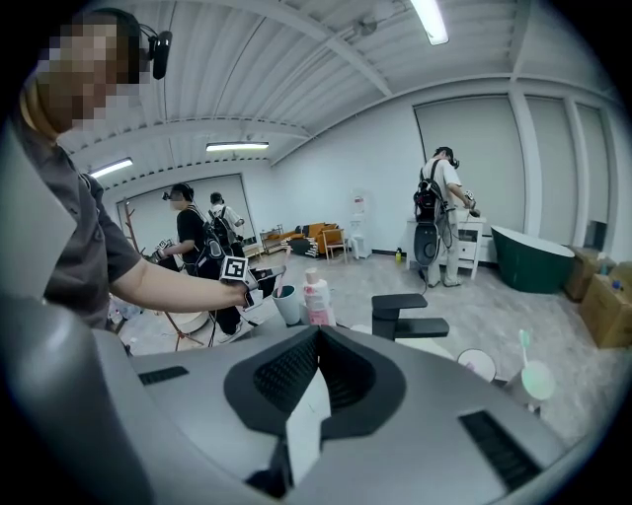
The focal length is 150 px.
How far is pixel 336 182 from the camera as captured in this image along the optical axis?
9.779 ft

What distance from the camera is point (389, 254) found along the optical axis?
8.880 feet

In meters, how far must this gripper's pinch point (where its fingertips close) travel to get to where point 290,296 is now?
0.36

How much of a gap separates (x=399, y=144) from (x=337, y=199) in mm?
1609

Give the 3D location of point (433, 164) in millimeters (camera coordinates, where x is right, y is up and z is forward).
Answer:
(1192, 944, 1210)

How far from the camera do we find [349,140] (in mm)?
2447

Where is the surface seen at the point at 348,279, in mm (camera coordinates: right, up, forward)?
(415, -387, 2160)

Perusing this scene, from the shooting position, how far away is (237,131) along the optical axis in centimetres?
189.5

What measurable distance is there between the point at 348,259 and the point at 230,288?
8.612 ft

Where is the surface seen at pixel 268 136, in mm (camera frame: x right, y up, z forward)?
(-1154, 2608, 2724)

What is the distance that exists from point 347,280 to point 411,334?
1952mm

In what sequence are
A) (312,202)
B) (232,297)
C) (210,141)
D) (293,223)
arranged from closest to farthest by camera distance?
(232,297) → (210,141) → (312,202) → (293,223)

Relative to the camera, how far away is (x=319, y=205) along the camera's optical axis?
11.507 ft

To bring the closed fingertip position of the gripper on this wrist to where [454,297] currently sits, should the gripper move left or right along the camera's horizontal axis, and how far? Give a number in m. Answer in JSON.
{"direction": "right", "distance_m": 1.485}

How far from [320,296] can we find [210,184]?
4583 mm

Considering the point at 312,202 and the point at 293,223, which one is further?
the point at 293,223

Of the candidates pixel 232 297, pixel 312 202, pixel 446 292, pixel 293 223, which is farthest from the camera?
pixel 293 223

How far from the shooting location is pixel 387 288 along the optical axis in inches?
69.09

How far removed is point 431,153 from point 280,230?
13.865ft

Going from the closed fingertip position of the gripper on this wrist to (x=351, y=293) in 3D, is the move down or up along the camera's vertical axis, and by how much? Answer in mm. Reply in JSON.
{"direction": "down", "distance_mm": 453}

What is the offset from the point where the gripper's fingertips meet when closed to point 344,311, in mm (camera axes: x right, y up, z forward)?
(270, -576, 1442)

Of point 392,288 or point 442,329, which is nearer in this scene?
point 442,329

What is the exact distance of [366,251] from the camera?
2.80 metres

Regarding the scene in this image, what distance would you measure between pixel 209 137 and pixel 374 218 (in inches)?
139.26

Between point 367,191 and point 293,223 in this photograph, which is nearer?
point 367,191

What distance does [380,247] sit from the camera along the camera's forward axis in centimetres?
279.2

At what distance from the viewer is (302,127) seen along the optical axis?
8.482 ft
